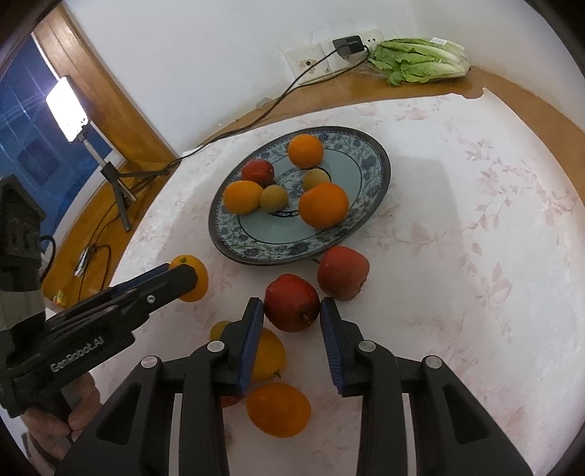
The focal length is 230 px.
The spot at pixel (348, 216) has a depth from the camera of 16 cm.
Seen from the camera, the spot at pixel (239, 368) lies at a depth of 7 cm.
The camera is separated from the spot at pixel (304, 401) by 10 cm.
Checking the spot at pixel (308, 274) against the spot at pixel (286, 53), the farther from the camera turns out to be the spot at pixel (286, 53).
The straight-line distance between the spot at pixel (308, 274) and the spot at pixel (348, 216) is 5 cm.
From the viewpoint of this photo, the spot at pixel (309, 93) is 38 cm away.
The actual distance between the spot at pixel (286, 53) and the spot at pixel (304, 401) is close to 57 cm.
